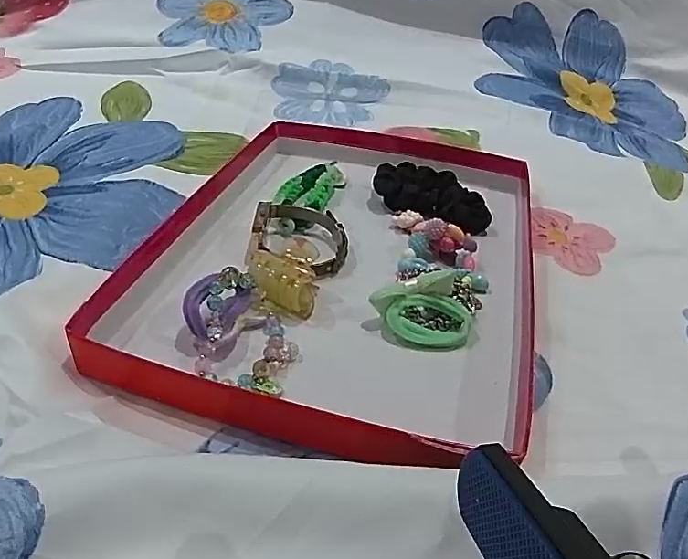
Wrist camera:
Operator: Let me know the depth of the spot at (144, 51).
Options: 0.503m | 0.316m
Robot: 0.503m
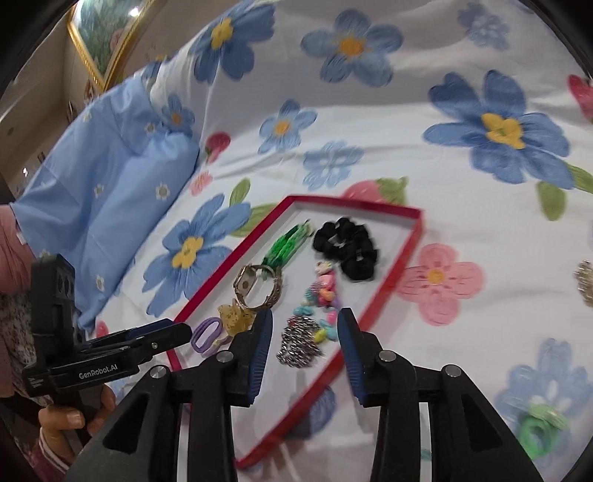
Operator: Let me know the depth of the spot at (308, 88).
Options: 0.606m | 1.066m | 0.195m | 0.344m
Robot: 0.344m
